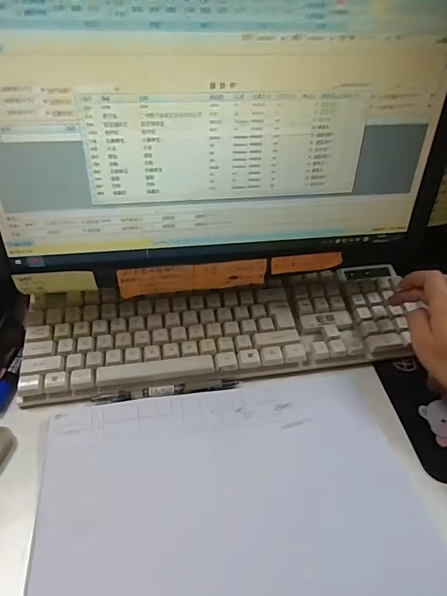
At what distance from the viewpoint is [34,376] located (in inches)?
15.99

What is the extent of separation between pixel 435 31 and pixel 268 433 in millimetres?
369

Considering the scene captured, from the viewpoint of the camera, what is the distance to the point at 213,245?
0.43 metres

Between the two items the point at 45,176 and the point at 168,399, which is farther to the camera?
the point at 168,399

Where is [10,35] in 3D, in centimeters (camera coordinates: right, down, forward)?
(-15.3, -18.9, 30.5)

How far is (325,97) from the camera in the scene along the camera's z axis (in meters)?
0.36

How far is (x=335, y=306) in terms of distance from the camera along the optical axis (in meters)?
0.48

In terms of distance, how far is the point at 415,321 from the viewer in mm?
401

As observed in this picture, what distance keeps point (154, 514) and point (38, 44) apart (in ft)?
1.20

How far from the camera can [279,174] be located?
1.308ft

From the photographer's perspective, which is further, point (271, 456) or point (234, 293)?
point (234, 293)

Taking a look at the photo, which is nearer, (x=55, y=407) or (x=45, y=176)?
(x=45, y=176)

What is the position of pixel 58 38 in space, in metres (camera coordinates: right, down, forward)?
(-0.121, -0.190, 0.310)

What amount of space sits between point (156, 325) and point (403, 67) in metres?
0.33

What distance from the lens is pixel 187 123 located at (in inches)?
14.17

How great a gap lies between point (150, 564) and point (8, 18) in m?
0.41

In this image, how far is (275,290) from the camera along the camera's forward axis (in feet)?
1.60

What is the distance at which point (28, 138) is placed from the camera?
13.72 inches

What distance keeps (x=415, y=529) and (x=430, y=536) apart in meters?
0.01

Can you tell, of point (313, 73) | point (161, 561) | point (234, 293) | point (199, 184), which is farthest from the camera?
point (234, 293)

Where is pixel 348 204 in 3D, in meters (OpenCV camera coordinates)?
(0.126, -0.094, 0.427)

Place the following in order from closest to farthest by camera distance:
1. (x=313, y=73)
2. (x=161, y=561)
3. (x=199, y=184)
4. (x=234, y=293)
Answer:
(x=161, y=561)
(x=313, y=73)
(x=199, y=184)
(x=234, y=293)
